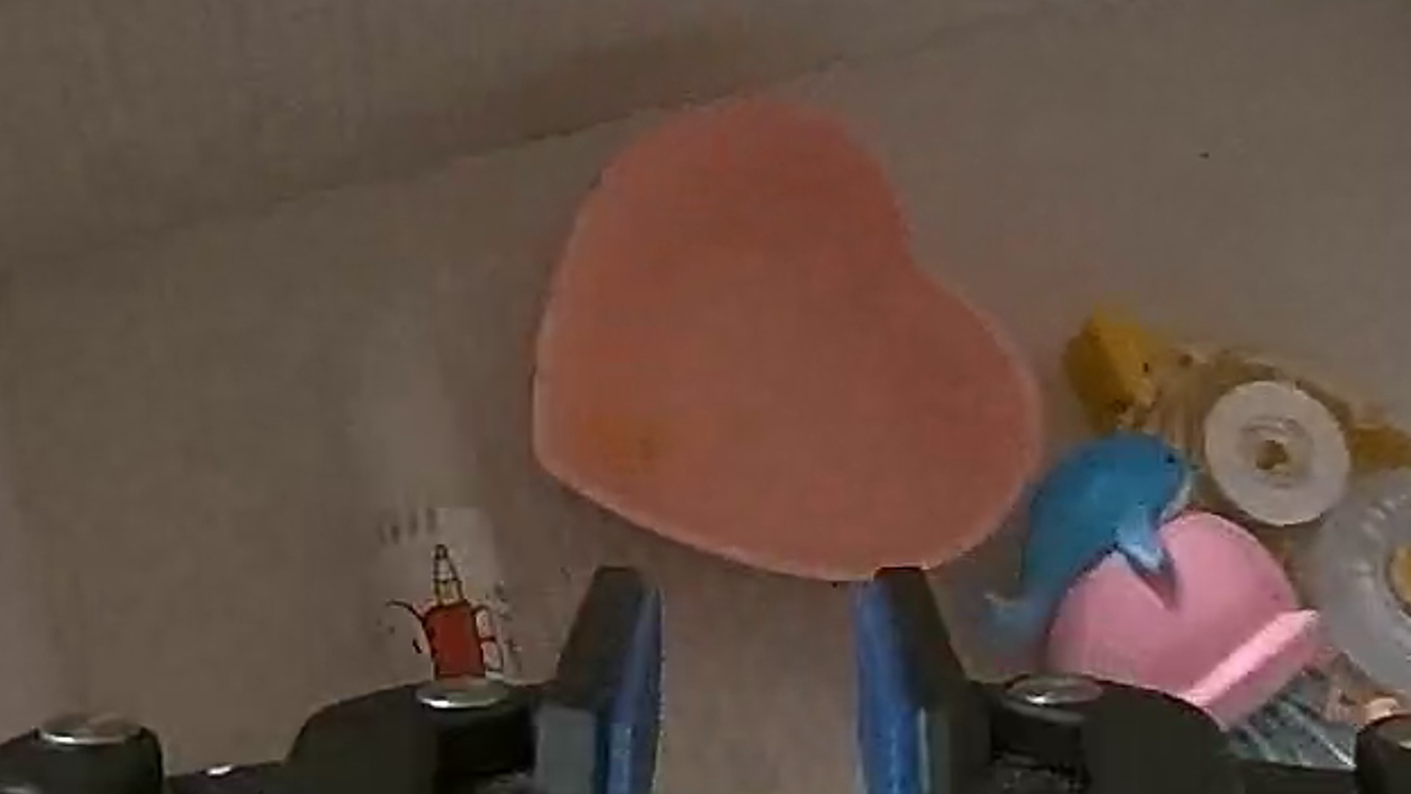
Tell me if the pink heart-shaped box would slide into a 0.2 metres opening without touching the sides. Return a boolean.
True
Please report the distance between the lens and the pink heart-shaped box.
From the lens, the pink heart-shaped box is about 0.232 metres away.
